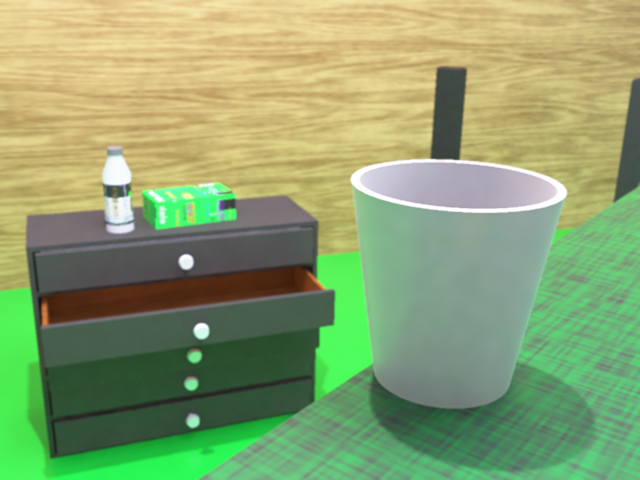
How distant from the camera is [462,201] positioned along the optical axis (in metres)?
0.33

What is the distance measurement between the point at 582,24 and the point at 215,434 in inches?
85.29

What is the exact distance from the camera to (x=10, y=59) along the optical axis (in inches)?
84.24

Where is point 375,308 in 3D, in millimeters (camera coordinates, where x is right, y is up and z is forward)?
(23, -28, 293)

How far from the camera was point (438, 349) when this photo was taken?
0.28 meters

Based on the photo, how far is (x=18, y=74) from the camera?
2.16m

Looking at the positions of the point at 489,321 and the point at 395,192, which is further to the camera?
the point at 395,192

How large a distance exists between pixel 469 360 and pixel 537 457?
0.04 m

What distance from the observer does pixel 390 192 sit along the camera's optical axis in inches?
12.74

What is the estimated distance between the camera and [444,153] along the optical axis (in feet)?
5.89

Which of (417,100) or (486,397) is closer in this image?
(486,397)

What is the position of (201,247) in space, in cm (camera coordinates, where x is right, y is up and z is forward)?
(-24.0, -1.5, 145.9)

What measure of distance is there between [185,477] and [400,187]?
126.5cm

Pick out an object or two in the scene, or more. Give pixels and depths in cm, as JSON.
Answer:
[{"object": "cup", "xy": [451, 273], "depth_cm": 26.3}]

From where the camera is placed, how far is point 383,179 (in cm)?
32.0

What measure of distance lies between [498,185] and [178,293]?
51.68 inches

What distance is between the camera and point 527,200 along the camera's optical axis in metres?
0.31

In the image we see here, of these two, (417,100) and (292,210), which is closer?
(292,210)
